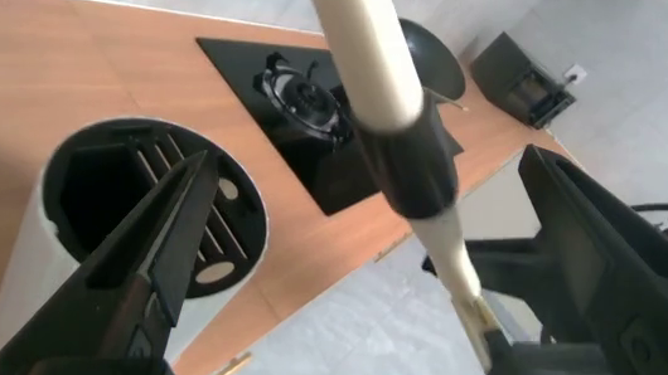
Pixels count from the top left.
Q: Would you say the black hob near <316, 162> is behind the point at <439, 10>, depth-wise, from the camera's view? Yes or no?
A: no
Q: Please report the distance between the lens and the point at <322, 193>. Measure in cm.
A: around 68.4 centimeters
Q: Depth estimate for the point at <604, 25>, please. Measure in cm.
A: around 165.9 centimeters
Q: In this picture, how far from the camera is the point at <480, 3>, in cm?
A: around 148.8 centimeters
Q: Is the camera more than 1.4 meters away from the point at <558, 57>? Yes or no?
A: yes
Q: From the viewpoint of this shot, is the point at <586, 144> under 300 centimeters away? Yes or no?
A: yes
